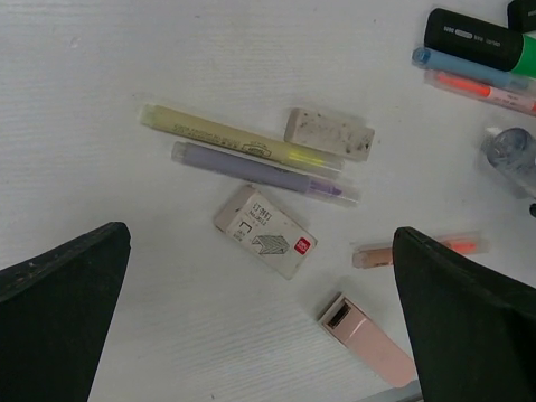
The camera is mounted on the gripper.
If the purple pen at pixel 193,155 had been mistakenly moved to exactly where the speckled grey eraser at pixel 317,131 is, which way would it need to go back in the image, right or left?
Left.
From the camera's perspective, is 'to the left of the speckled grey eraser at pixel 317,131' a wrong description of where the purple pen at pixel 193,155 is?
No.
